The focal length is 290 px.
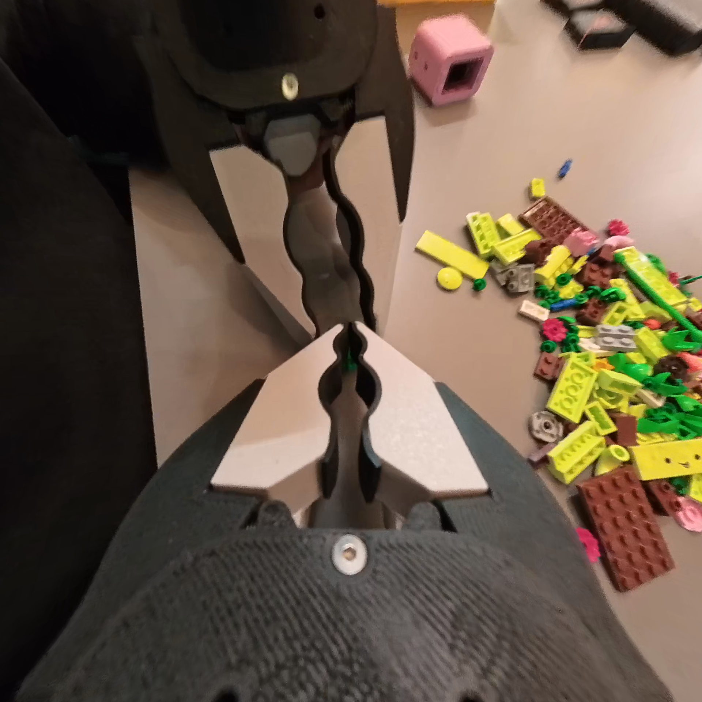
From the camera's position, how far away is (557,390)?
158 mm

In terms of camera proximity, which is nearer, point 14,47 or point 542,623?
point 542,623

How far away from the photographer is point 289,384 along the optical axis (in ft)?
0.306

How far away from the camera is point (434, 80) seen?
0.236 metres

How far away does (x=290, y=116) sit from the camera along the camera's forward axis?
12.2 centimetres

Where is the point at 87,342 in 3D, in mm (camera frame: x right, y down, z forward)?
(-136, -4, 152)

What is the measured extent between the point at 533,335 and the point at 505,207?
4.07 inches

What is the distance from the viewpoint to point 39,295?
0.472 feet

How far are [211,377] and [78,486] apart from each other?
0.235 ft

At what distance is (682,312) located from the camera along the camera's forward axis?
18.3 centimetres

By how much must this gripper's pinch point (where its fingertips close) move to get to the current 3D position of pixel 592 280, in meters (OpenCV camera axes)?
(0.154, -0.031, 0.035)

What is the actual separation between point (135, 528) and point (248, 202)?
11.3 centimetres

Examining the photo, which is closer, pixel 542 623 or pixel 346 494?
pixel 542 623

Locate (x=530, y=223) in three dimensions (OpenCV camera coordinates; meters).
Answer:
(0.127, -0.090, 0.208)

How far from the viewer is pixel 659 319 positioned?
0.181 meters

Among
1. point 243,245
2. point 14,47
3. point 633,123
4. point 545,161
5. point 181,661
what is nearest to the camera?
point 181,661

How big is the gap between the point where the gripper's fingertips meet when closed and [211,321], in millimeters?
81

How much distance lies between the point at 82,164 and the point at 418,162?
0.225m

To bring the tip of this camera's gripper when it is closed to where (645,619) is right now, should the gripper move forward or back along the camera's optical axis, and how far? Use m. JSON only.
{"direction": "back", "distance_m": 0.019}

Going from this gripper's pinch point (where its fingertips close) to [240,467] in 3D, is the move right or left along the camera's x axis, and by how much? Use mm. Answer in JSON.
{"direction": "left", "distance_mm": 26}

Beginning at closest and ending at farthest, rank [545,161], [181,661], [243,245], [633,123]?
[181,661] → [243,245] → [545,161] → [633,123]

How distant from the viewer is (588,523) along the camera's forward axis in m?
0.146

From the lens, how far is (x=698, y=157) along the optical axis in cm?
25.7

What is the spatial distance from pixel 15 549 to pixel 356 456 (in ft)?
0.469

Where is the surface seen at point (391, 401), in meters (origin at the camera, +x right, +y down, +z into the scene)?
(0.012, 0.015, 0.087)

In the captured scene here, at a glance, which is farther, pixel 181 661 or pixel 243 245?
pixel 243 245

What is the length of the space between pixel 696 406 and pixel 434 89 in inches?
11.08
